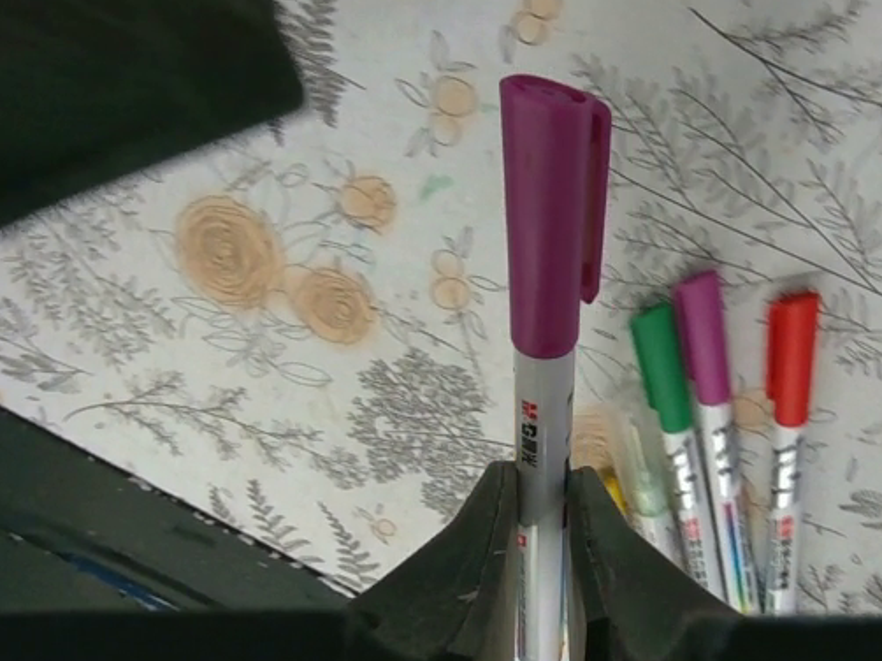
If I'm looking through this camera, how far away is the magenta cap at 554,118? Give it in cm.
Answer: about 9.3 cm
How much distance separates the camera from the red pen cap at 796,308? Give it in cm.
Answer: about 21.8 cm
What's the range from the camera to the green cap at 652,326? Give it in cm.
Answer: about 22.9 cm
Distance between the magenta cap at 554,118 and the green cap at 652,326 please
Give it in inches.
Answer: about 5.5 in
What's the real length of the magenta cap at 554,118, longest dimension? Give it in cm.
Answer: about 3.9 cm
